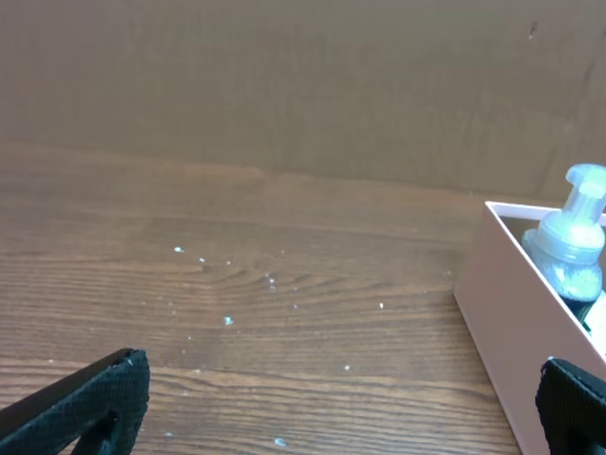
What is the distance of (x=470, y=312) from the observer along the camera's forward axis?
0.350 metres

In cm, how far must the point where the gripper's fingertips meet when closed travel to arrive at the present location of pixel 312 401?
20.5

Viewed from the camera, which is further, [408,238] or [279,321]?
[408,238]

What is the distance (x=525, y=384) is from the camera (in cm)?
25.6

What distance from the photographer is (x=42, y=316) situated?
0.332 metres

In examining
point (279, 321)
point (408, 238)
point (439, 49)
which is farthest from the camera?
point (439, 49)

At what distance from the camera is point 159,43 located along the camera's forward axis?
1.762ft

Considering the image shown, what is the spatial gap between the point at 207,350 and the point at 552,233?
0.861ft

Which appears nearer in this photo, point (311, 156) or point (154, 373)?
point (154, 373)

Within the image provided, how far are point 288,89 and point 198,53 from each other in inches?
4.76

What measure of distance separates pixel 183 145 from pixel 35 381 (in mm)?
393

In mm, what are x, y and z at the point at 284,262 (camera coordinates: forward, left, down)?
(418, 17, 35)

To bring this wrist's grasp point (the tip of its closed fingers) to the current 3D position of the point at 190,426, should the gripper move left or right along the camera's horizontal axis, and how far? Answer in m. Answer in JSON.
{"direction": "left", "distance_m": 0.078}

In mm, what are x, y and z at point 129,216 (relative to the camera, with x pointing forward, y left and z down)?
(469, 189, -12)

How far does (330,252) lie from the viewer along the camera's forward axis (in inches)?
17.37

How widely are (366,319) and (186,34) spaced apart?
418mm

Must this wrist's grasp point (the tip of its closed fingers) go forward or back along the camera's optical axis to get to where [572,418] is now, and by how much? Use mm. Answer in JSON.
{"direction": "back", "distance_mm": 19}

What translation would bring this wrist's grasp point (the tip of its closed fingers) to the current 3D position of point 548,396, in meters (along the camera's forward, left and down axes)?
(-0.009, -0.046, 0.004)

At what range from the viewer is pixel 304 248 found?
44.2cm

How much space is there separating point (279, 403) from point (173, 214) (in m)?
0.277

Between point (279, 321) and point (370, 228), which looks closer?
point (279, 321)

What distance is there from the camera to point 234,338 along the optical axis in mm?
326

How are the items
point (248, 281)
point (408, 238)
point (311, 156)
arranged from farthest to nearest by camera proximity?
1. point (311, 156)
2. point (408, 238)
3. point (248, 281)

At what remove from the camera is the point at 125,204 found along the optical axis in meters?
0.493

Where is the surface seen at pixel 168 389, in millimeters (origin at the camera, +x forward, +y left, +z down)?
(282, 89, 109)

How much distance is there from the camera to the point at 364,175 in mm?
618

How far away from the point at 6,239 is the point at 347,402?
35.5 centimetres
